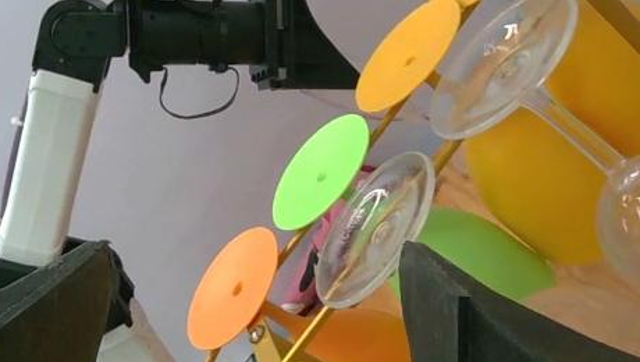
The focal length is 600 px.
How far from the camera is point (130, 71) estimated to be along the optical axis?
2.713 ft

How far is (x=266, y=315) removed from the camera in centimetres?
32.1

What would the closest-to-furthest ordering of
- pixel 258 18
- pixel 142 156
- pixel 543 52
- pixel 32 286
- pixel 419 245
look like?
pixel 32 286 → pixel 419 245 → pixel 543 52 → pixel 258 18 → pixel 142 156

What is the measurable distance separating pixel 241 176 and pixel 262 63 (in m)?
0.400

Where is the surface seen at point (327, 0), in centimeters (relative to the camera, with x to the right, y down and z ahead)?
(1.0, -26.5, 88.0)

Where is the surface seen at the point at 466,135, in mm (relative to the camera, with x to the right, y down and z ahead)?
(52, -16, 218)

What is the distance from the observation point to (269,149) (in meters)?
0.916

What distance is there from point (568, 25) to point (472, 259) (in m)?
0.182

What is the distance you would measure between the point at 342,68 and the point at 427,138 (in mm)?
441

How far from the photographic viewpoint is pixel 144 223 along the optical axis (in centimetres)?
90.9

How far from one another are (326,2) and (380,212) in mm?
702

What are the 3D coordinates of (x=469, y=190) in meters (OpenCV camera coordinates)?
(0.197, 0.012, 0.810)

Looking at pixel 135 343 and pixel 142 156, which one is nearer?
pixel 135 343

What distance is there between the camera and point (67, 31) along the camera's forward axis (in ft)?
1.535

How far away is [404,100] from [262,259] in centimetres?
11.2

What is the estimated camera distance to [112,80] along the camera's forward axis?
32.43 inches

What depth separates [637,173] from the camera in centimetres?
25.2

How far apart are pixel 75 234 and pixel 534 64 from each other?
0.802m

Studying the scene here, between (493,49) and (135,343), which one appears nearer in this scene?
(493,49)

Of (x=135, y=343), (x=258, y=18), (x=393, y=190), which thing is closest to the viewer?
(x=393, y=190)

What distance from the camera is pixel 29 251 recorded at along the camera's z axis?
0.516 meters

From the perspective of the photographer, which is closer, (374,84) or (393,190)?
(393,190)

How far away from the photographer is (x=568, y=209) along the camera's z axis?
32.9cm
